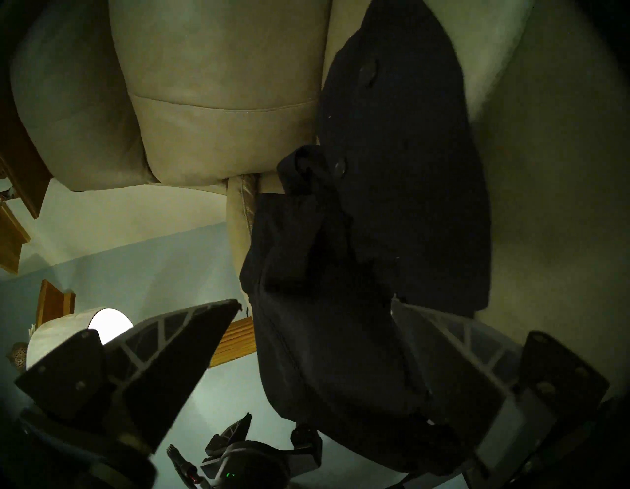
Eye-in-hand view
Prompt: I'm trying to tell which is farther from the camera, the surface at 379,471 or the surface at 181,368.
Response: surface at 379,471

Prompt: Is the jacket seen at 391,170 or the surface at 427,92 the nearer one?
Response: surface at 427,92

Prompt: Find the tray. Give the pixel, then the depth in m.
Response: Not found

